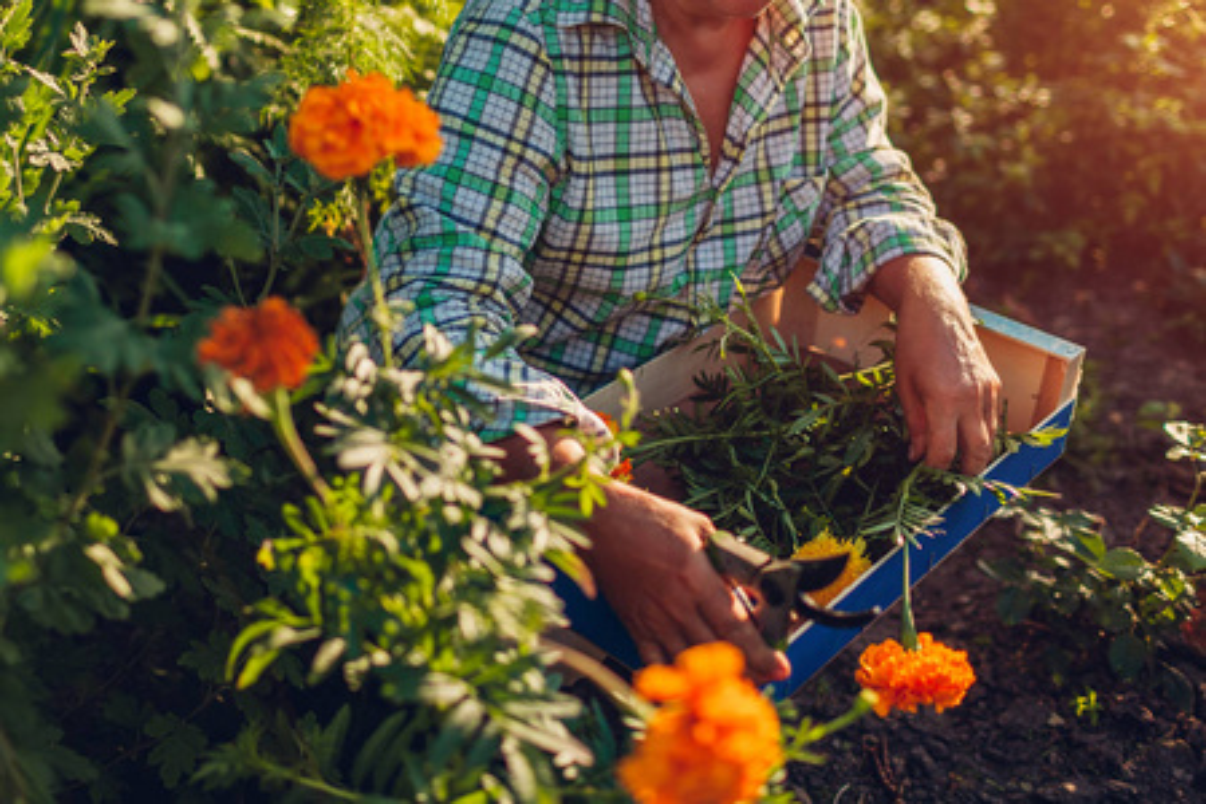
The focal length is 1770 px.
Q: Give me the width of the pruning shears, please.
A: 0.06 m
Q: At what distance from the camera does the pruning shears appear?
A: 1.21 m
